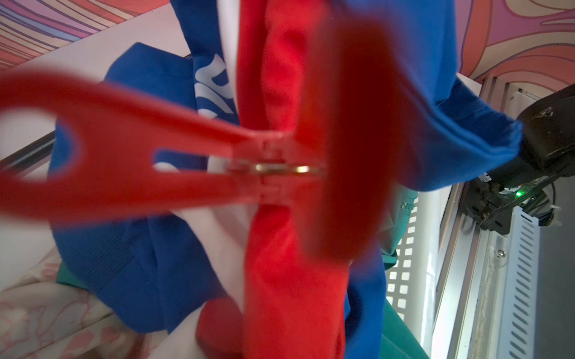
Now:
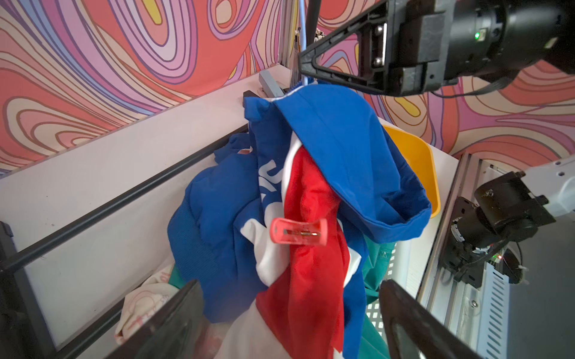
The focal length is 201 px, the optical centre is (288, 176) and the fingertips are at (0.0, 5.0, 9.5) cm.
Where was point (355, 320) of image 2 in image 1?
[372, 314]
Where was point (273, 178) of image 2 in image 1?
[225, 88]
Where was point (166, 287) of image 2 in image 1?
[46, 289]
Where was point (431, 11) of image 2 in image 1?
out of view
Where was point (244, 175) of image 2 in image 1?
[167, 83]
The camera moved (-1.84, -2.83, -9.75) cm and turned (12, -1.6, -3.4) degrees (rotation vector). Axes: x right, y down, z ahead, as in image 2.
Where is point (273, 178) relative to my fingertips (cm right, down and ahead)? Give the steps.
Match in image 1: (225, 88)
Lens distortion: small
Without the rotation = (225, 88) rotated by (-12, 1.6, 3.4) degrees = (239, 132)
Shift in y = 132 - 178 = -46 px
Pixels from centre = 132 - 176 = -44 px
Depth = (focal length * move down - pixels from centre * move ahead) / shift = (201 * (-2.83) - (-44) * (-9.75)) / (-46) = (-568.83 - 429) / (-46) = -997.83 / (-46) = 21.7 cm
Right of the camera = (x - centre x) * depth / focal length = (273 - 288) * 21.7 / 201 = -1.6 cm
Down from the camera = (y - centre y) * depth / focal length = (178 - 176) * 21.7 / 201 = 0.2 cm
From the fingertips = (right, down, depth) - fingertips = (-1.6, 0.2, 21.7) - (0.0, 5.0, 9.5) = (-1.6, -4.8, 12.2) cm
If I closed now, would that point be between the fingertips? no
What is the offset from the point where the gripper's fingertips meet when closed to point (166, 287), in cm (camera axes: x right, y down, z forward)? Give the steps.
Match in image 1: (46, 289)
Lens distortion: small
Without the rotation = (46, 289) rotated by (-12, 1.6, 3.4) degrees = (17, 330)
Shift in x = 17 - 166 = -149 px
Pixels from centre = 17 - 288 = -271 px
Depth = (focal length * move right - pixels from centre * move ahead) / shift = (201 * (-1.84) - (-271) * (-9.75)) / (-149) = (-369.84 - 2642.25) / (-149) = -3012.09 / (-149) = 20.2 cm
Right of the camera ≈ -12.3 cm
Down from the camera ≈ 10.4 cm
From the fingertips = (right, down, depth) - fingertips = (-12.3, 10.4, 20.2) - (0.0, 5.0, 9.5) = (-12.3, 5.4, 10.7) cm
If I closed now, would that point be between the fingertips? no
